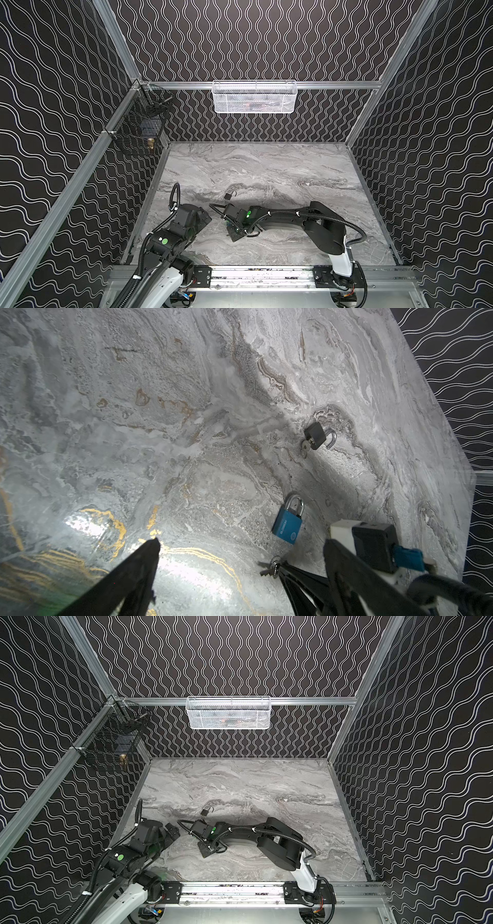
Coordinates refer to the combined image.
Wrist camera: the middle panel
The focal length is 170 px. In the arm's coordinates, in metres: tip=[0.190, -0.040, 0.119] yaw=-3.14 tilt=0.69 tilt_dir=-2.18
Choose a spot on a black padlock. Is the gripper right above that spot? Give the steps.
Black padlock: at (315, 437)
Spot straight below the gripper: (197, 507)
Offset right in the picture ≈ 0.176 m
Offset up in the picture ≈ 0.087 m
Picture right, in the arm's axes = (cos(yaw), sin(yaw)) = (cos(-3.14), sin(-3.14)) = (-1.000, -0.002)
Picture up, in the arm's axes = (-sin(yaw), cos(yaw)) = (0.002, -1.000)
Move = offset right × picture right + offset up × picture up = 0.176 × (-1.000, -0.002) + 0.087 × (0.002, -1.000) = (-0.176, -0.087) m
Target = tip + move = (0.190, -0.040) + (-0.176, -0.087) = (0.014, -0.127) m
Distance to move = √((-0.176)² + (-0.087)²) = 0.196 m
Lined up (within 0.02 m)? 0.196 ≥ 0.02, so no
